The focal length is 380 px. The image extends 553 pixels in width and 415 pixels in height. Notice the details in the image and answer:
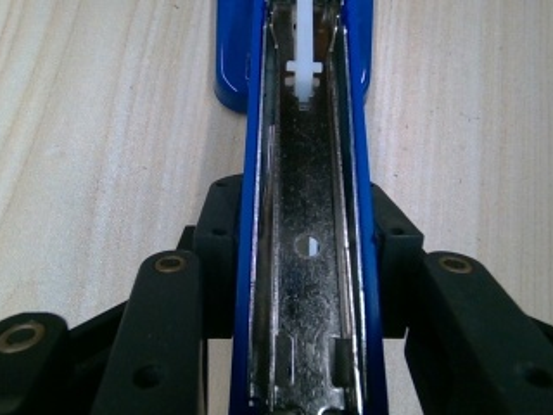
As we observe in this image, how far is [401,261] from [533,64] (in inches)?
4.23

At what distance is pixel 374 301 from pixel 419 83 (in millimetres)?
92

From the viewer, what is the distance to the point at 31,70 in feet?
0.405

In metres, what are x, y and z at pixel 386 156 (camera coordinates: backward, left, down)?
(-0.123, -0.036, -0.017)

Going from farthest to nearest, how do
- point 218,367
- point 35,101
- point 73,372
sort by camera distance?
point 35,101 > point 218,367 > point 73,372

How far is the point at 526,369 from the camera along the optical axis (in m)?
0.051

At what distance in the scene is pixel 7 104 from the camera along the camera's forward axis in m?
0.120

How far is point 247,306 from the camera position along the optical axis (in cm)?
6.7

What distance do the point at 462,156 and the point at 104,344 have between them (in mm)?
116

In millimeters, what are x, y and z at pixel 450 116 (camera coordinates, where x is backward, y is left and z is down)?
(-127, -58, -31)

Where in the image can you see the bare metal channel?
(306, 286)

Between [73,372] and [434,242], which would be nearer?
[73,372]

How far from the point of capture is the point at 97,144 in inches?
4.68

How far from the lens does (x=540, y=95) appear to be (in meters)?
0.131

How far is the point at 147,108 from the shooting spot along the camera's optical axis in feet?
0.402

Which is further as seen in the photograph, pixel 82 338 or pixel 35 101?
pixel 35 101

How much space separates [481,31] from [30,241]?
16.7cm

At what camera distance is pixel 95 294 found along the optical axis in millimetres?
108
